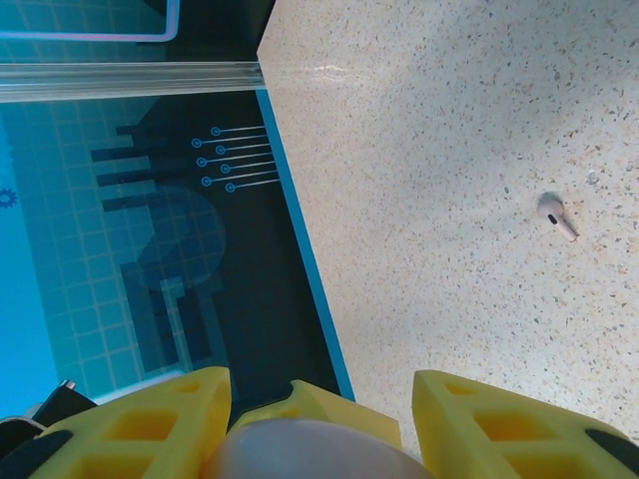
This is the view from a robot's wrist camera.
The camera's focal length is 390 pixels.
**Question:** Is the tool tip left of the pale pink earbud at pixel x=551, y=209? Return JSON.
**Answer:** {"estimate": true}

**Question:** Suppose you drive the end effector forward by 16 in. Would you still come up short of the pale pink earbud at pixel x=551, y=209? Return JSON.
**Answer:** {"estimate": false}

